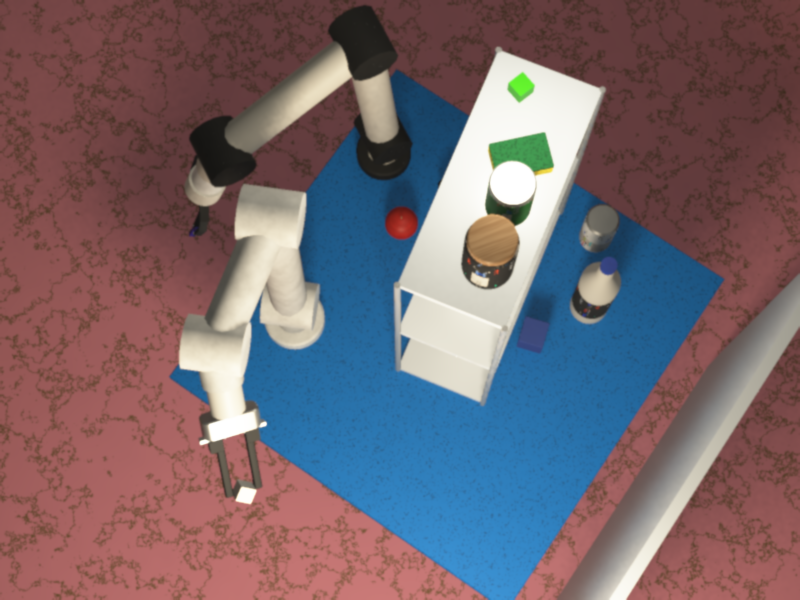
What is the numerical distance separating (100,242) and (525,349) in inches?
48.76

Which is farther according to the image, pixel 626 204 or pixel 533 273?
pixel 626 204

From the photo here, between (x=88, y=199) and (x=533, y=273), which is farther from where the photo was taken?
(x=88, y=199)

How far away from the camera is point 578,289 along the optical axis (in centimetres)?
281.1

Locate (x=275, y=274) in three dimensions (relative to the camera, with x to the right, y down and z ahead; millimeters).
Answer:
(-215, -44, 2533)

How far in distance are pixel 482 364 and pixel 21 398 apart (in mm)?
1426

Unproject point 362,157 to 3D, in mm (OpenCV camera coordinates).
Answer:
(-77, -291, 2994)

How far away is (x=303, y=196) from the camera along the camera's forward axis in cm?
233.9

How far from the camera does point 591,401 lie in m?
2.904

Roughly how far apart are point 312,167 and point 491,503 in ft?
3.837

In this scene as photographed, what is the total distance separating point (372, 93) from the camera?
2601 mm

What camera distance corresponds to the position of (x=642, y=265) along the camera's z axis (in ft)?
9.754

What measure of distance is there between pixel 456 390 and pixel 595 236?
1.337 ft

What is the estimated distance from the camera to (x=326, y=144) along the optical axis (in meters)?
3.694

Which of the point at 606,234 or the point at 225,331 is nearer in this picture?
the point at 225,331

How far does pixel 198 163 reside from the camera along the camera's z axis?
2574 mm

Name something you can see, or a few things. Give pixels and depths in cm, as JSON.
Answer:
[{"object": "jar", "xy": [490, 252], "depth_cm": 215.7}, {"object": "block", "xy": [244, 491], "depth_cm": 249.4}]

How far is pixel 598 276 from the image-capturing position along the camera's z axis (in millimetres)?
2708
